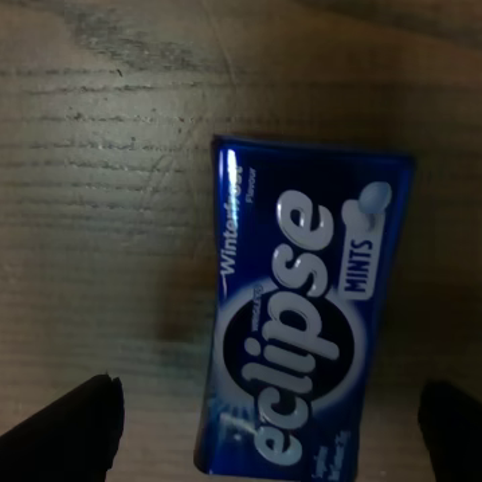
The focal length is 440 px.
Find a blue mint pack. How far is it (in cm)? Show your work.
Location: (306, 328)
Edge pixels: (218, 305), (377, 319)
Apparent size = √((377 − 218)² + (319 − 305)²) = 160 px
True size ≈ 3.1 cm
Distance from the camera = focal length × true size ÷ apparent size = 440 × 3.1 ÷ 160 = 8.5 cm
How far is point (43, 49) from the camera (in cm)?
9.7
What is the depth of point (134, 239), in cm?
10.8
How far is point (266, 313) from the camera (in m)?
0.09
